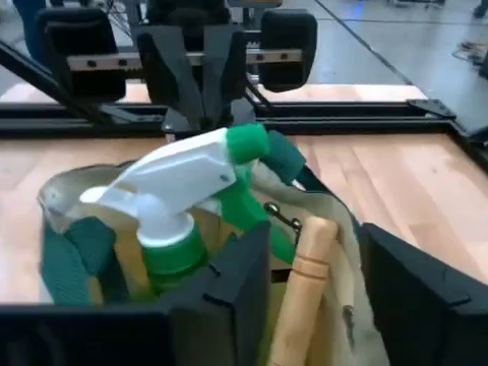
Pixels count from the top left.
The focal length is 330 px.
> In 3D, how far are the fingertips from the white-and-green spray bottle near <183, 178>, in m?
Roughly 0.066 metres.
